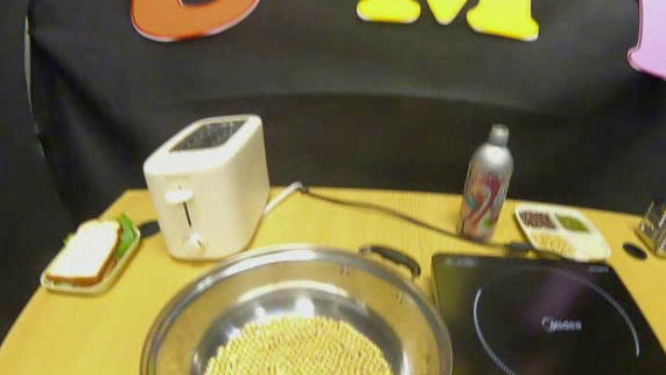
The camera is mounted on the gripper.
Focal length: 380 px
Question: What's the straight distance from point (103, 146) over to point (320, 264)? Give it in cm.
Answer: 63.8

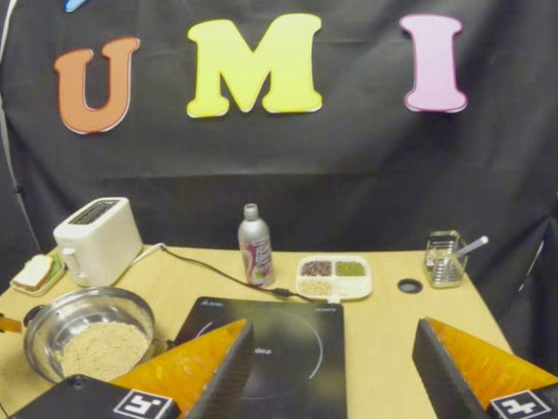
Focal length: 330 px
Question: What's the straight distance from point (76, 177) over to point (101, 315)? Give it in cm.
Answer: 57.9

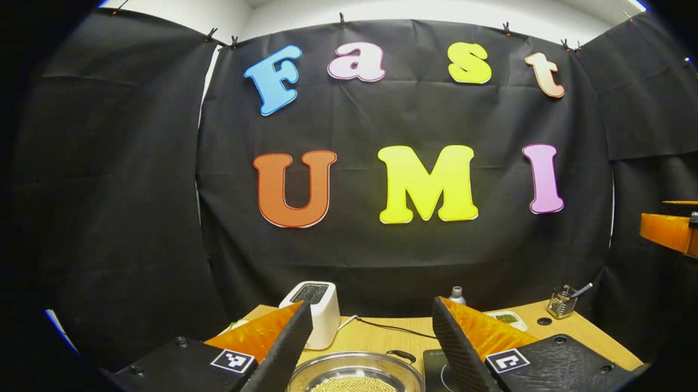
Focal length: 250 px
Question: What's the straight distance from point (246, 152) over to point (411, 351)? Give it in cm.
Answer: 85.8

